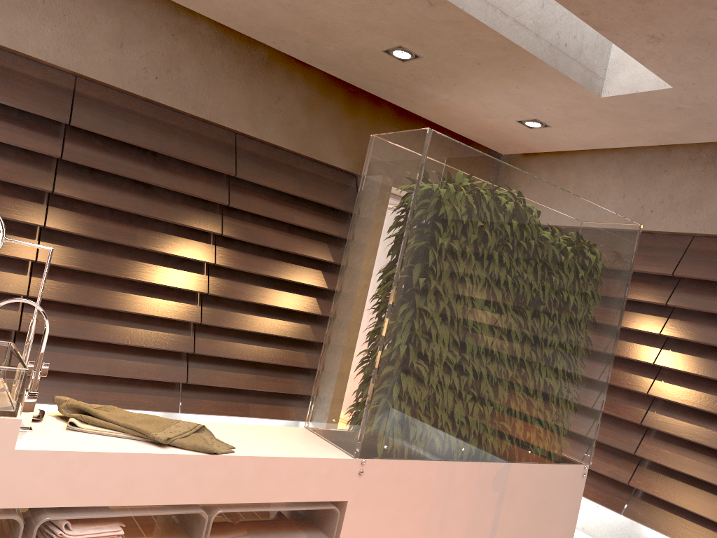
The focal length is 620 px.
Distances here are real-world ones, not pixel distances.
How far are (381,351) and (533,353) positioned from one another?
0.83 meters

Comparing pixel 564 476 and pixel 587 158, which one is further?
pixel 587 158

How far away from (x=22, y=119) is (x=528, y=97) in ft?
9.16

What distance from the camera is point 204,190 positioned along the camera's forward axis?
381 cm

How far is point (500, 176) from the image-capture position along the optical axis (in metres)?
2.45

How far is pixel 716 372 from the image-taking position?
11.7 feet

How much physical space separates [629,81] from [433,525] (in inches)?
95.7

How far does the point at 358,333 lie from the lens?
230 cm

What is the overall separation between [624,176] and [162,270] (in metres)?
3.18

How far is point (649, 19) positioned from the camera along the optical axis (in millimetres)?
2480

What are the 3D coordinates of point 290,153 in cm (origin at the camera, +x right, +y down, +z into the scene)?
(-47, -80, 427)

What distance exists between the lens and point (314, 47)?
3612mm

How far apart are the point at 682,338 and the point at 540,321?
1.59 meters

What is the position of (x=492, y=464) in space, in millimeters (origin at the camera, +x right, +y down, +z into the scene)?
(563, 821, 2605)

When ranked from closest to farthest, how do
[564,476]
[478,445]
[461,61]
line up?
[478,445] → [564,476] → [461,61]

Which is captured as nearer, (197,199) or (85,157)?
(85,157)

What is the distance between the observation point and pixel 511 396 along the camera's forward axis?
8.61 feet

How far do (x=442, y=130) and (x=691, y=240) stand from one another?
1.97 m

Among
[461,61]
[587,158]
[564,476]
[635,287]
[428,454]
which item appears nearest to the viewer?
[428,454]

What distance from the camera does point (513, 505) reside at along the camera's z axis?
2712mm

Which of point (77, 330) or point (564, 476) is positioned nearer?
point (564, 476)

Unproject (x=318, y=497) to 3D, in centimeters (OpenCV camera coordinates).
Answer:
(-13, 78, 211)

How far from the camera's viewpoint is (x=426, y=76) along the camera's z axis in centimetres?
365
